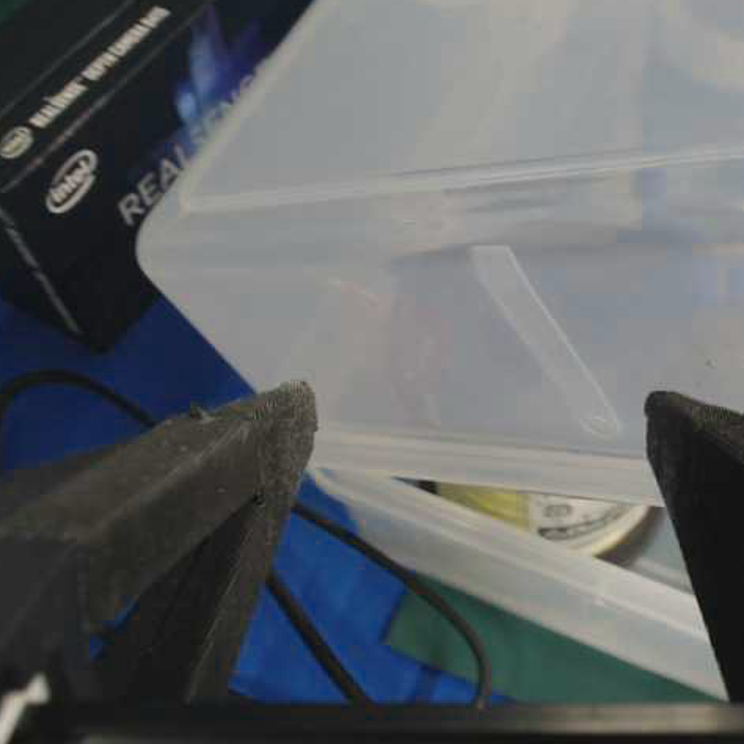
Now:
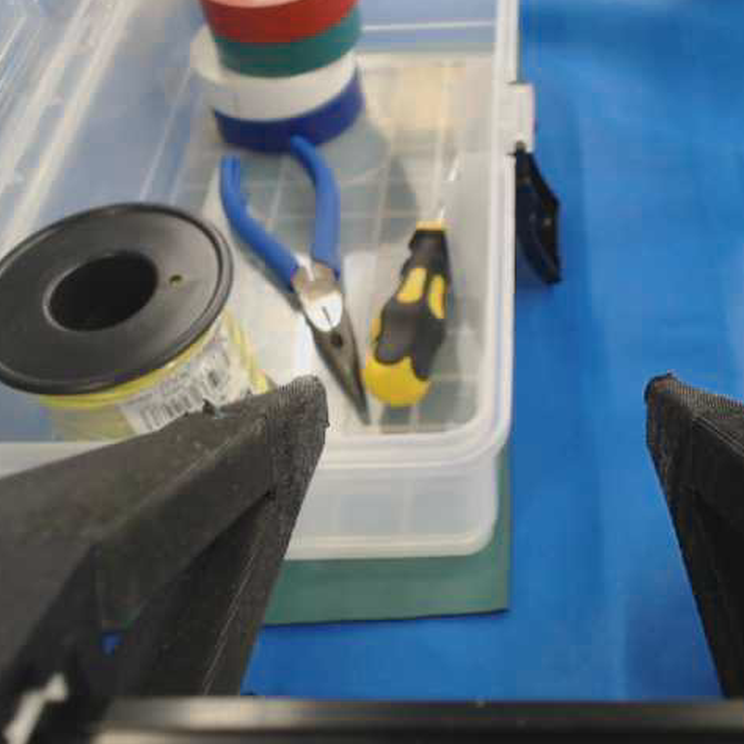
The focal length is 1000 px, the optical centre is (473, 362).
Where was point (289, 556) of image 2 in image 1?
[632, 663]
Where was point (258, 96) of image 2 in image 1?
[717, 71]
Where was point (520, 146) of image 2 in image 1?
out of view
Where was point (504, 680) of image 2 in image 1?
out of view
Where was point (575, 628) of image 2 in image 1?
out of view
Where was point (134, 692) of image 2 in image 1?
on the gripper
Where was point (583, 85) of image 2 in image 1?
out of view
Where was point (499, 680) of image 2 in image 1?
out of view
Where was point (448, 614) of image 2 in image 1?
out of view
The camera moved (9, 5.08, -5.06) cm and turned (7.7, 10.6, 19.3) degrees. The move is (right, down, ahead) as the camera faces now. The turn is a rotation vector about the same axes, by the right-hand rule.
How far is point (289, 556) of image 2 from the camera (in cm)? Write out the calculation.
Same point in image 1: (632, 663)
Lens distortion: small
Corrected for the turn = (632, 663) rotated by (-7.7, -10.6, -19.3) degrees = (567, 764)
Parallax in x = 567 - 289 = 278 px
Pixels from centre = 567 - 473 = 94 px
Depth = (focal length * move right - pixels from centre * move ahead) / parallax = (1000 * 9 - 94 * (-5.06)) / 278 = (9000 - (-475.64)) / 278 = 9475.64 / 278 = 34.1 cm
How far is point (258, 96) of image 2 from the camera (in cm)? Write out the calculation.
Same point in image 1: (717, 71)
Lens distortion: small
Corrected for the turn = (717, 71) rotated by (-7.7, -10.6, -19.3) degrees = (444, 184)
Parallax in x = 444 - 258 = 186 px
Pixels from centre = 444 - 473 = -29 px
Depth = (focal length * move right - pixels from centre * move ahead) / parallax = (1000 * 9 - (-29) * (-5.06)) / 186 = (9000 - 146.74) / 186 = 8853.26 / 186 = 47.6 cm
